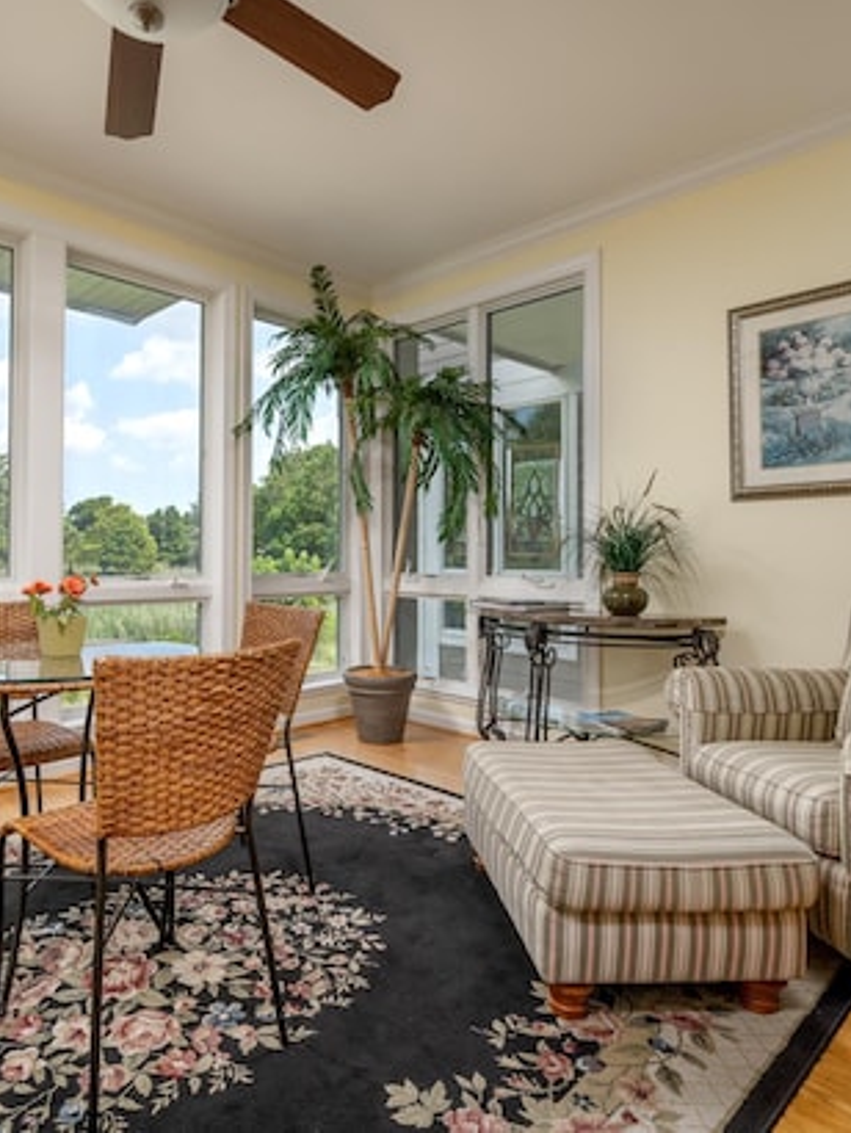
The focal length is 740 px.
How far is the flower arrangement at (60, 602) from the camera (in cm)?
220.8
